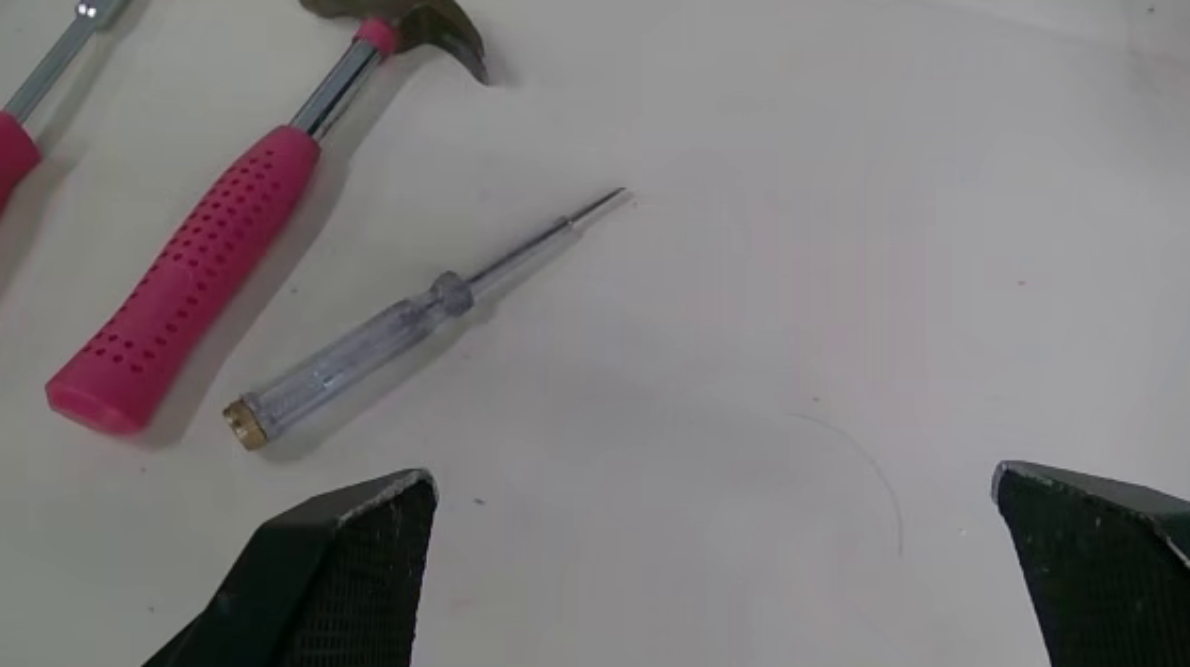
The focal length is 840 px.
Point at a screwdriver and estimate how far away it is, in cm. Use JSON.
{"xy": [269, 410], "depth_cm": 20.3}
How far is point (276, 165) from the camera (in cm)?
23.9
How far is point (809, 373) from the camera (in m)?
0.23
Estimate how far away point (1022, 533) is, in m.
0.10
